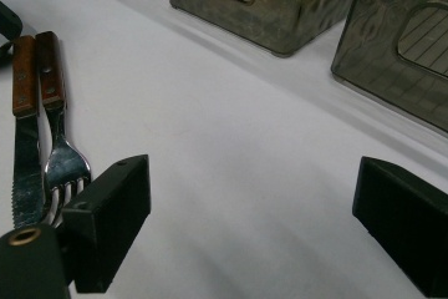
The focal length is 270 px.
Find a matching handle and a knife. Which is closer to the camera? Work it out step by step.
Matching handle: pixel (24, 64), depth ≈ 20.1 cm
Knife: pixel (28, 196), depth ≈ 13.8 cm
Depths: 13.8 < 20.1
Closer: knife
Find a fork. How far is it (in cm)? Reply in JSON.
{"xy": [66, 175], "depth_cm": 14.8}
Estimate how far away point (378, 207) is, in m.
0.085
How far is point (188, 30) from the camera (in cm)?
24.3
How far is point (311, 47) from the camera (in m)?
0.219
